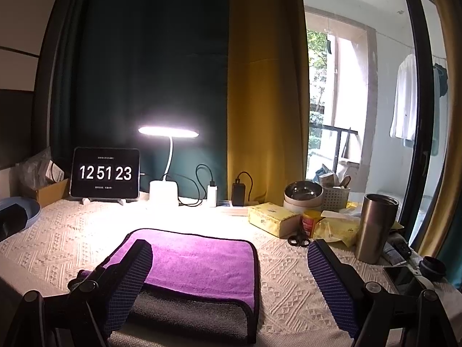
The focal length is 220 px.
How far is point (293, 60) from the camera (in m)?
0.614
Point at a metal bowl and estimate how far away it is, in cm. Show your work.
Position in the image: (300, 193)
Opposite edges: (284, 192), (322, 195)
Span in pixels = √((322 - 284)² + (195 - 192)²) = 38 px
Real span ≈ 11.7 cm
Distance = focal length · real span / span in pixels = 220 · 11.7 / 38 = 67.7 cm
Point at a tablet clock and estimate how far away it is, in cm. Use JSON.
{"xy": [103, 173], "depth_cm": 66.7}
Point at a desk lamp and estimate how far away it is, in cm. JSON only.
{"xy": [163, 193], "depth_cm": 69.6}
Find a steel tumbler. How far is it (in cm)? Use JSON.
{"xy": [380, 209], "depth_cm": 39.8}
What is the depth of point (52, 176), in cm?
53.9
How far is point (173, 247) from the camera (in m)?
0.467
